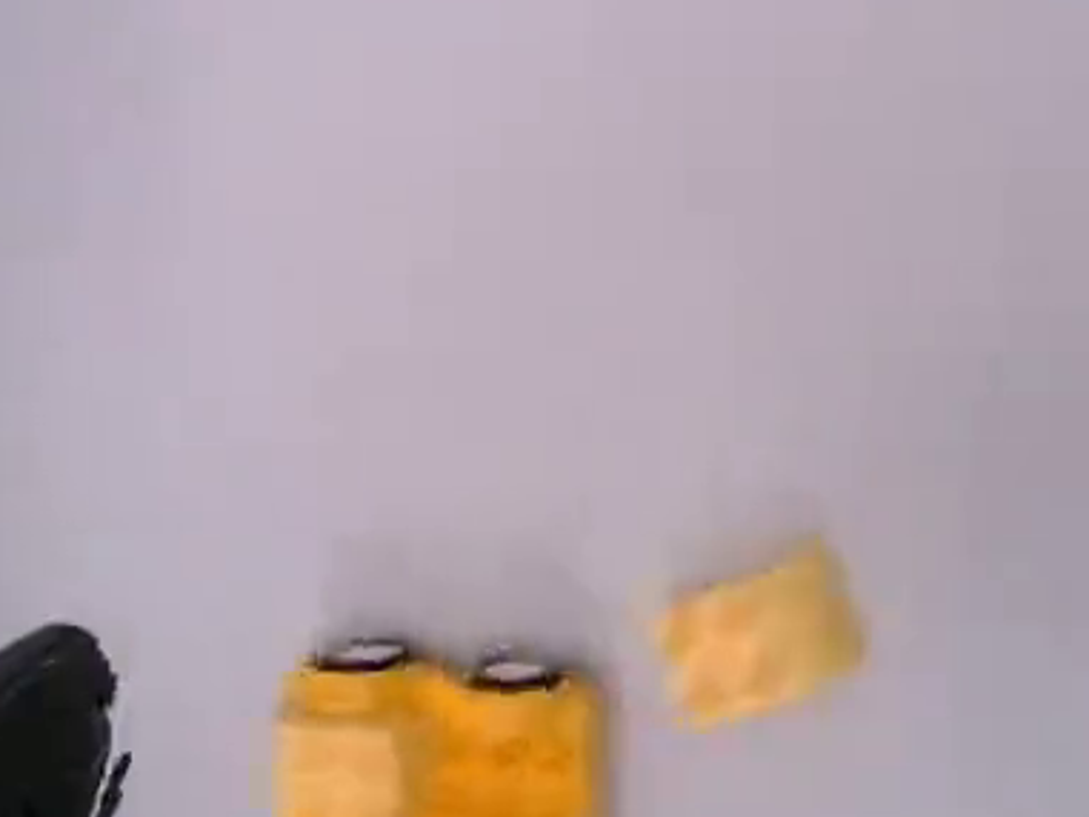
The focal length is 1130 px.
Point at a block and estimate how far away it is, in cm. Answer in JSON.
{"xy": [758, 632], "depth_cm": 28.7}
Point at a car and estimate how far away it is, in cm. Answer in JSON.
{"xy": [435, 761], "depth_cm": 30.3}
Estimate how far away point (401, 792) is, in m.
0.29
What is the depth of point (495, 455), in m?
0.33
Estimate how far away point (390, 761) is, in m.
0.30
